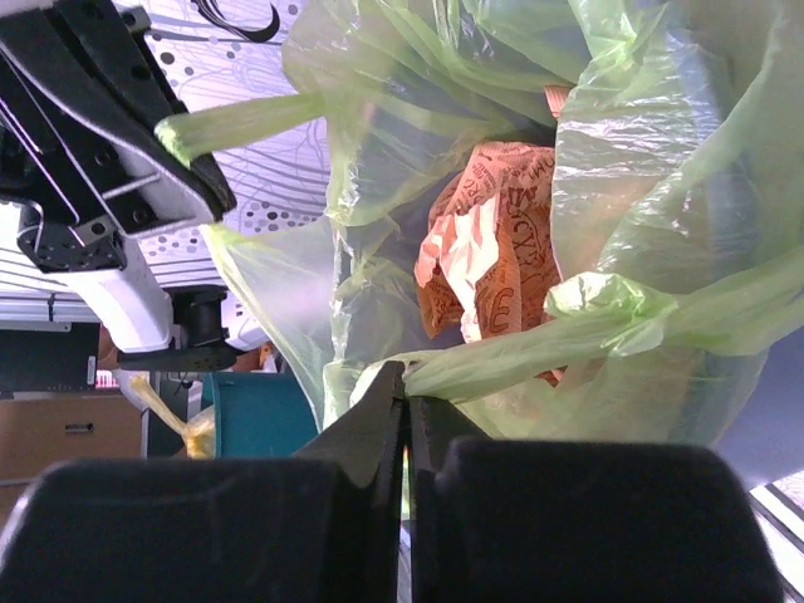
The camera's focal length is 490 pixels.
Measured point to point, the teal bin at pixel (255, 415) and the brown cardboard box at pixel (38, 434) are 125in apart.
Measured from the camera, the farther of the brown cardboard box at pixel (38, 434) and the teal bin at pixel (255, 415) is the brown cardboard box.
